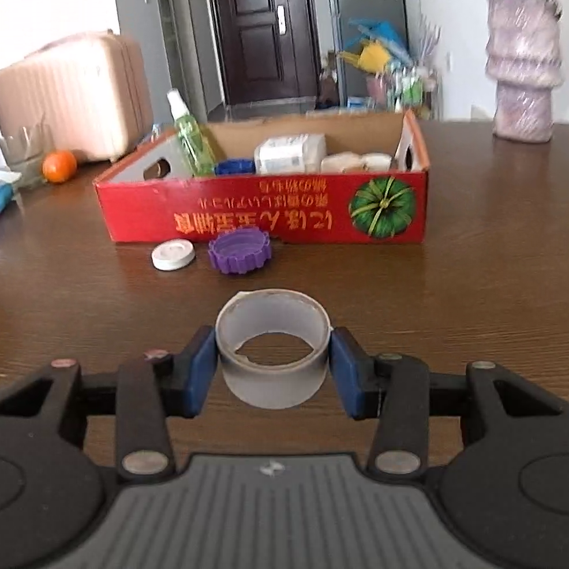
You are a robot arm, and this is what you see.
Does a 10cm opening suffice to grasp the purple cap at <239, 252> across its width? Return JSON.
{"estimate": true}
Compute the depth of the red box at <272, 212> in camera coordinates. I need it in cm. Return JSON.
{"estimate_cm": 39.1}
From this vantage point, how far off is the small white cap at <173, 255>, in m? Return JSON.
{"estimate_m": 0.396}
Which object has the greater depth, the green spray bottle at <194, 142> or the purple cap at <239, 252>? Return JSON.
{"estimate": "green spray bottle"}
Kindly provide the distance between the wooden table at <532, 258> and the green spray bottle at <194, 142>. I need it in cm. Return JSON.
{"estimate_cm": 44.8}
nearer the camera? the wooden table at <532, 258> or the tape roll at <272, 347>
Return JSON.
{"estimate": "tape roll"}
